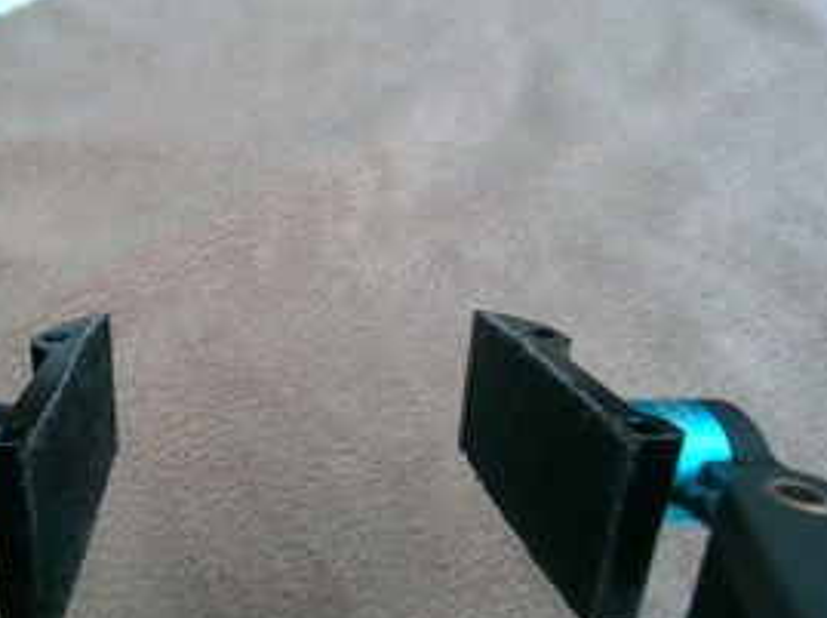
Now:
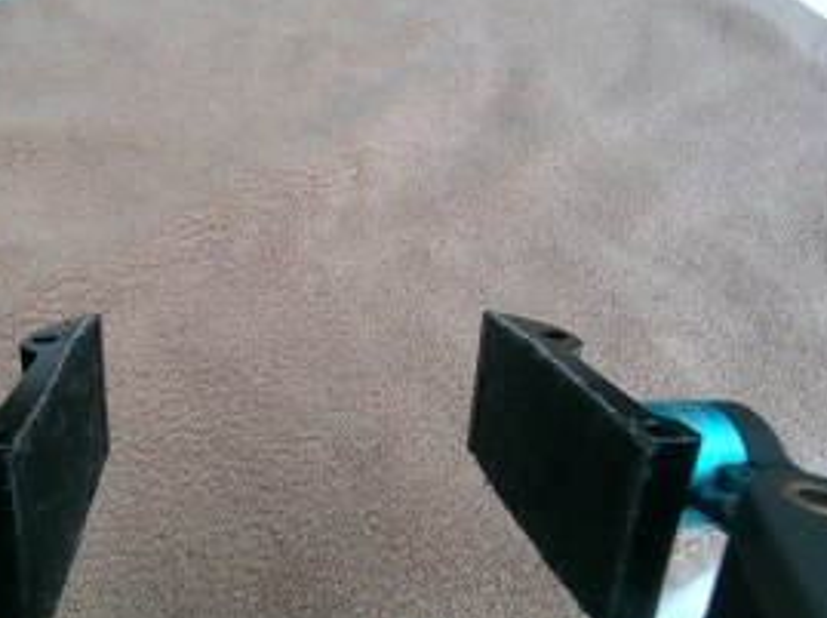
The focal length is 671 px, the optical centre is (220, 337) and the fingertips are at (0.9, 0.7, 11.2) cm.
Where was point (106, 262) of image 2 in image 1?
[124, 272]
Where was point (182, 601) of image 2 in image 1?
out of view
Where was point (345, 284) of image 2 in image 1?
[375, 289]
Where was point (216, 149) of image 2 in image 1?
[234, 154]
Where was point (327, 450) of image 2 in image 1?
[364, 463]
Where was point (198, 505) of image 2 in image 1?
[228, 525]
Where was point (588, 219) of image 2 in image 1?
[628, 215]
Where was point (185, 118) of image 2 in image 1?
[201, 124]
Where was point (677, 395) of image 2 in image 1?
[720, 395]
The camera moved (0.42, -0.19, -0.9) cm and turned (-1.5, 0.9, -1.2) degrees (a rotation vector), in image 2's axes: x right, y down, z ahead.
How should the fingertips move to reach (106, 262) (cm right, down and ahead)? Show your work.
Same point in image 1: (124, 272)
Lens distortion: small
With the camera's turn undone = (124, 272) rotated by (1.5, -0.9, 1.2) degrees = (114, 252)
Parallax in y = 252 - 262 = -10 px
Pixels from centre = 252 - 337 = -85 px
Depth = (focal length · move down - pixels from centre · move ahead) / parallax = (671 · (-0.19) - (-85) · (-0.9)) / (-10) = (-127.49 - 76.5) / (-10) = -203.99 / (-10) = 20.4 cm
Right of the camera = (x - centre x) · depth / focal length = (106 - 220) · 20.4 / 671 = -3.5 cm
Down from the camera = (y - centre y) · depth / focal length = (262 - 337) · 20.4 / 671 = -2.3 cm
Offset = (right, down, depth) - fingertips = (-3.5, -2.3, 20.4) - (0.9, 0.7, 11.2) = (-4.4, -3.0, 9.2) cm
Between the fingers? no
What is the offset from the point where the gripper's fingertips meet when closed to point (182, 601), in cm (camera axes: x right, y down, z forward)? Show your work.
Same point in image 1: out of view, so can't triangulate
Estimated depth ≈ 15.3 cm
Right of the camera = (x - centre x) · depth / focal length = (182 - 220) · 15.3 / 671 = -0.9 cm
Down from the camera = (y - centre y) · depth / focal length = (601 - 337) · 15.3 / 671 = 6.0 cm
Offset = (right, down, depth) - fingertips = (-0.9, 6.0, 15.3) - (0.9, 0.7, 11.2) = (-1.8, 5.3, 4.1) cm
Between the fingers? no
